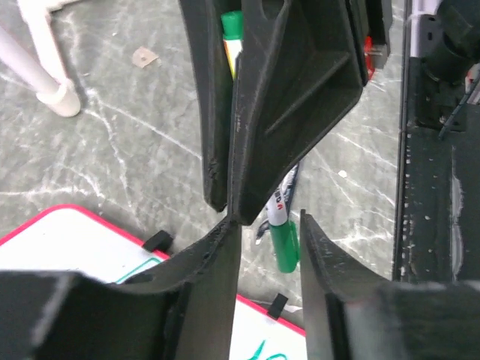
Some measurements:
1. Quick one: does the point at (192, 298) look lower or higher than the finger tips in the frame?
Lower
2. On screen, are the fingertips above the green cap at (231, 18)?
No
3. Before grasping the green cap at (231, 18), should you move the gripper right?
No
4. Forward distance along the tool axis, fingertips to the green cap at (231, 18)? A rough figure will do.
4 centimetres
